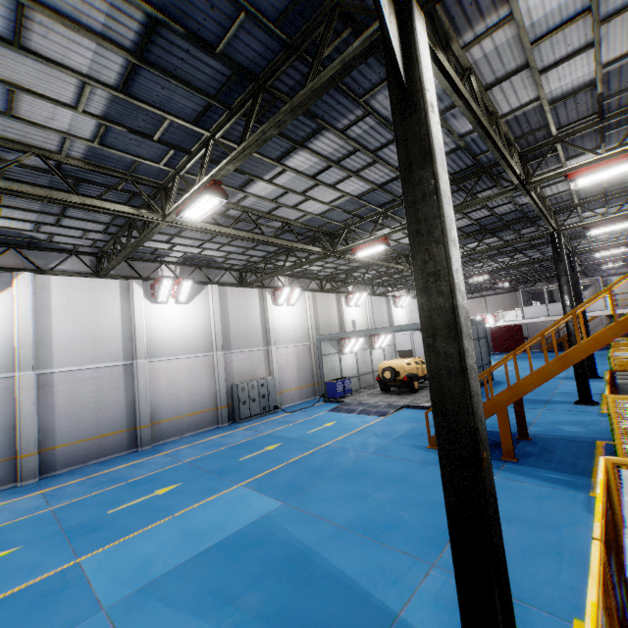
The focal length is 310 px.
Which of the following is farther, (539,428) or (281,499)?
(539,428)

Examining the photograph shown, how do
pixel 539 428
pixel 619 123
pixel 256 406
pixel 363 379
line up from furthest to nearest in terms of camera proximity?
pixel 363 379
pixel 256 406
pixel 539 428
pixel 619 123

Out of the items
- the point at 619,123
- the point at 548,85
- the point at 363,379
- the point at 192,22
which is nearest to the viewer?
the point at 192,22

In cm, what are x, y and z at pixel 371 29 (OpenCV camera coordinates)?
(78, -385, 426)

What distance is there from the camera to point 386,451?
11039 millimetres

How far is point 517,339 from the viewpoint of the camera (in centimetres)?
4219

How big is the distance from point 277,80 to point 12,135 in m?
5.89

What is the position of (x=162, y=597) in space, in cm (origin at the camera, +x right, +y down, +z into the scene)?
(-261, 487, 541)

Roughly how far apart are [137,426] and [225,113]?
13.7 metres

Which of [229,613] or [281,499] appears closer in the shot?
[229,613]

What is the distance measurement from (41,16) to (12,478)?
14.3 metres

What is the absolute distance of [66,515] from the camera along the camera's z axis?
8.79m

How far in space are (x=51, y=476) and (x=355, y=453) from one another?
11799mm

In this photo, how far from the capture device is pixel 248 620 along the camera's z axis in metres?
4.75

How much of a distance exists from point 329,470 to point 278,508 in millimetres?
2448

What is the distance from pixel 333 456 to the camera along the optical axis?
1111 centimetres

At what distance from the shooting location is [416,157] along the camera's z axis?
366 cm

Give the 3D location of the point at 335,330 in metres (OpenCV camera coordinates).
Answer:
(1.74, 1.33, 25.84)

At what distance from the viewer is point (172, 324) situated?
16.4 m

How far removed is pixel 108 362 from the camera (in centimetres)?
1411

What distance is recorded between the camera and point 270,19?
495 centimetres

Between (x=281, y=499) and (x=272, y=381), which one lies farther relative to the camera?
(x=272, y=381)

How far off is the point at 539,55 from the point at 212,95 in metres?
6.50
